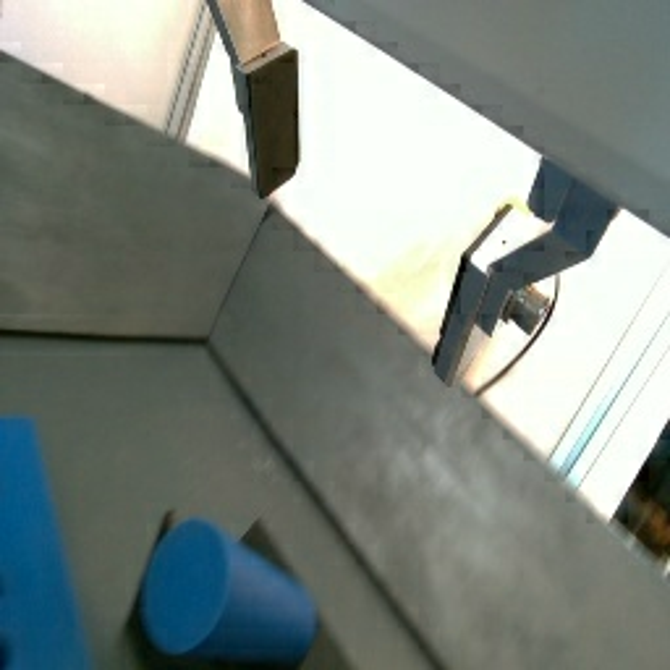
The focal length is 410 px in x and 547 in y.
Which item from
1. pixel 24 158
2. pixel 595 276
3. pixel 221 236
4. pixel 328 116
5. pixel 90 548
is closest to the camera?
pixel 90 548

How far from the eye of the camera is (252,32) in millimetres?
122

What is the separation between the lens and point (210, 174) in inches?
22.99

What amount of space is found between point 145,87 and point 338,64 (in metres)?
0.450

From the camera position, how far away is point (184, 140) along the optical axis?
934 mm

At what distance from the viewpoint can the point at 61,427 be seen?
34.2cm

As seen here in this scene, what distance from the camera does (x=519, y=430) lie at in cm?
54.6

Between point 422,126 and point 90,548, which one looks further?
point 422,126

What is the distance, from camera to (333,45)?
732mm

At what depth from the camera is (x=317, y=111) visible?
744mm

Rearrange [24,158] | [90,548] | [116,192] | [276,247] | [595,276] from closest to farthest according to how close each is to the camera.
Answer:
1. [90,548]
2. [24,158]
3. [116,192]
4. [595,276]
5. [276,247]

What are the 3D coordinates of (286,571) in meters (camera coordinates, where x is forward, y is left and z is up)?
(0.313, 0.031, -0.135)

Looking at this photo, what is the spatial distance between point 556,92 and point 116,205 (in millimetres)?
498

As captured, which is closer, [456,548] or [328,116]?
[456,548]

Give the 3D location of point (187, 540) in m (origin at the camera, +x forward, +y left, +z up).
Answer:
(0.181, 0.062, -0.067)

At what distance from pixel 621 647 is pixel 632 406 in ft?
0.643

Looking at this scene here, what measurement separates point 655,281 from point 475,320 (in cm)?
49.5

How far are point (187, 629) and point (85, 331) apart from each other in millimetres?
345

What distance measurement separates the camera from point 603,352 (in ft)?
1.634

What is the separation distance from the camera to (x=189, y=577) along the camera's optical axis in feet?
0.571

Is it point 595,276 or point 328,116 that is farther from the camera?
point 328,116

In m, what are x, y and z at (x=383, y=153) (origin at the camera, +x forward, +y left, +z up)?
(0.670, -0.092, 0.227)

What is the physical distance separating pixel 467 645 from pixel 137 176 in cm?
52.0
